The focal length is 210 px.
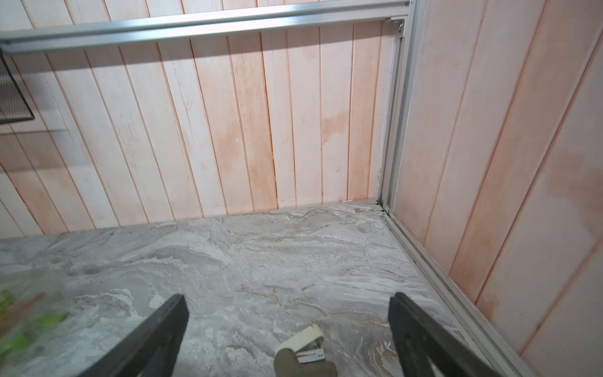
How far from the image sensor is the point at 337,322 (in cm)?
28.2

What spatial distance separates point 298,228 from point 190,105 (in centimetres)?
34.3

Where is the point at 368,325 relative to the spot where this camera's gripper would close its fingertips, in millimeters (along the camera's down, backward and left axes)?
(120, -179, -102)

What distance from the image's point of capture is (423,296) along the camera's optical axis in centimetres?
30.1

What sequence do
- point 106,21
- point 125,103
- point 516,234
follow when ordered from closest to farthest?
point 516,234 → point 106,21 → point 125,103

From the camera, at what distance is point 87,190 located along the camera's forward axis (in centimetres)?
51.7

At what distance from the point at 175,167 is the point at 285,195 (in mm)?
275

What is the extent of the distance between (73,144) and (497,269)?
823mm

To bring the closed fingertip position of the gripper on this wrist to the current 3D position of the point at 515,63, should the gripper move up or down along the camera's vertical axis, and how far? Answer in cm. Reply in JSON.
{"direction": "up", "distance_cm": 19.0}

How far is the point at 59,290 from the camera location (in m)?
0.372

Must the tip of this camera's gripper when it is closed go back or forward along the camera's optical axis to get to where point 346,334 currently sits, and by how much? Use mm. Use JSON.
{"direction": "forward", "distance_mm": 172}

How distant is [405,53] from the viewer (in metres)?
0.417

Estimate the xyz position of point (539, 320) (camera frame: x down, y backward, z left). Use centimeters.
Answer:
(14.4, -24.3, -28.9)

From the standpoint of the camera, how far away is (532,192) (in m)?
0.245

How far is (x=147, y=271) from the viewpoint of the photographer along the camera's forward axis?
394 millimetres

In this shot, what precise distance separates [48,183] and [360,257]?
0.727 meters

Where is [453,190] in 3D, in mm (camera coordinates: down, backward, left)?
(7, -362, -283)

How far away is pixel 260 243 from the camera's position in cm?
43.4

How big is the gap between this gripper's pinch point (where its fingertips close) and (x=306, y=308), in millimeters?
238

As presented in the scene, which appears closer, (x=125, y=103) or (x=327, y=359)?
(x=327, y=359)

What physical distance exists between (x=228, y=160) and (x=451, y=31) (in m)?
0.484

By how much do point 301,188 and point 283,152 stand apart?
0.101 meters

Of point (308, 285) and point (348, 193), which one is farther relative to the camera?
point (348, 193)

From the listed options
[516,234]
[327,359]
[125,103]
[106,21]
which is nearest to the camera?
[327,359]

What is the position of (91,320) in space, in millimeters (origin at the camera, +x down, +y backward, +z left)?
(190, -317, 299)

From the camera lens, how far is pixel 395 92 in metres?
0.456

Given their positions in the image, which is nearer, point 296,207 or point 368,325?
point 368,325
